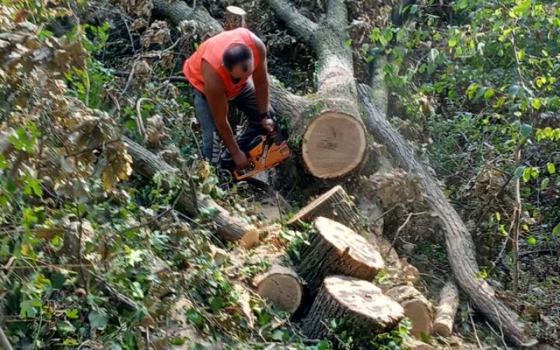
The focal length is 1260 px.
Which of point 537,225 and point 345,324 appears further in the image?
point 537,225

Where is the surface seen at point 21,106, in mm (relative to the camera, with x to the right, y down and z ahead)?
(-1174, -310, 5707)

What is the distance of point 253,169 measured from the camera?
36.3 ft

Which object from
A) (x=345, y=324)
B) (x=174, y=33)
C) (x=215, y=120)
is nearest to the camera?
(x=345, y=324)

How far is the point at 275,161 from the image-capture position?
11023 mm

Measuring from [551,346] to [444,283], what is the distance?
146 centimetres

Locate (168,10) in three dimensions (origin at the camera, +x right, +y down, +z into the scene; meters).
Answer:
(-1.32, -1.94, 14.84)

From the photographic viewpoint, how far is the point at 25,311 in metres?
4.91

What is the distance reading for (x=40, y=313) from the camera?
5.63 m

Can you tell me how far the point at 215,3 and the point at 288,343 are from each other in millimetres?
8969

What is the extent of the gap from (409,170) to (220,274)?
443 centimetres

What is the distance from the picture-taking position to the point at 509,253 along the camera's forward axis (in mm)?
11477

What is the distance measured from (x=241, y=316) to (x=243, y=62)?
2745 millimetres

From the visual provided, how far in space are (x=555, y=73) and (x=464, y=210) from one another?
10.4 ft

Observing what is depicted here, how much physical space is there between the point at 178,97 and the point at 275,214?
2.59 metres

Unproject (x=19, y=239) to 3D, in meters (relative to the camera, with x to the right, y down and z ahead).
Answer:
(-1.05, 0.26, 5.06)

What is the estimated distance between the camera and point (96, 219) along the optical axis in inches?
248

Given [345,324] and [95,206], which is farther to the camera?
[345,324]

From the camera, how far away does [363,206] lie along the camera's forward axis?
11.2m

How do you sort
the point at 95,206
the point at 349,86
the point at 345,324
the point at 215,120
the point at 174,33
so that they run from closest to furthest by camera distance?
1. the point at 95,206
2. the point at 345,324
3. the point at 215,120
4. the point at 349,86
5. the point at 174,33

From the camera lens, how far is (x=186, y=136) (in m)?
11.3

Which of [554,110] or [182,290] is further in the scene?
[554,110]

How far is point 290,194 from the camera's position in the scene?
11.5 m
